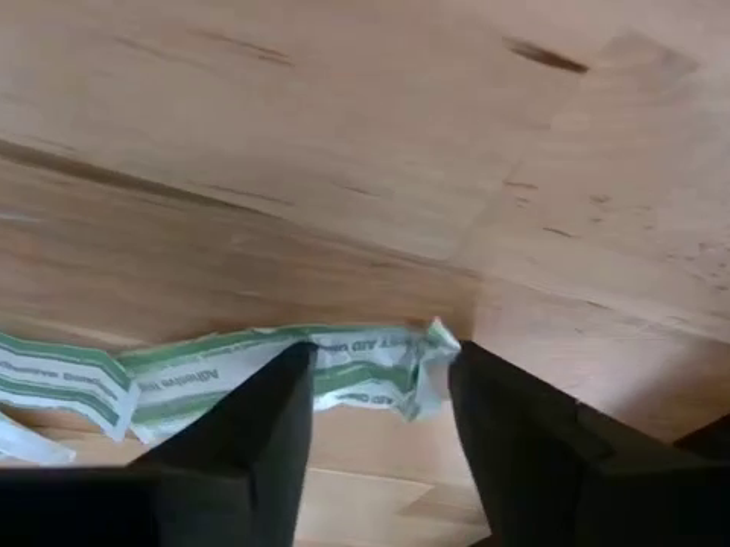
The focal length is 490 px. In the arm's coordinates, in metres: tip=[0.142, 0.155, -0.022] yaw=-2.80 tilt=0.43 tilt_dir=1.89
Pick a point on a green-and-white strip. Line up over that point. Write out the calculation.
Green-and-white strip: pixel (353, 350)
Going straight down, the gripper lands at: (390, 357)
Gap right in the image ≈ -0.008 m
Gap up in the image ≈ 0.007 m
Image right, in the arm's axes = (cos(yaw), sin(yaw)) = (cos(-2.80), sin(-2.80)) = (-0.942, -0.335)
Image up, in the arm's axes = (-sin(yaw), cos(yaw)) = (0.335, -0.942)
Move = gap right · image right + gap up · image up = -0.008 · (-0.942, -0.335) + 0.007 · (0.335, -0.942) = (0.010, -0.004) m
New position = tip + move = (0.142, 0.155) + (0.010, -0.004) = (0.152, 0.151) m
Distance to move = √(0.010² + (-0.004)²) = 0.011 m
Lined up before moving (within 0.02 m)? 0.011 < 0.02, so yes
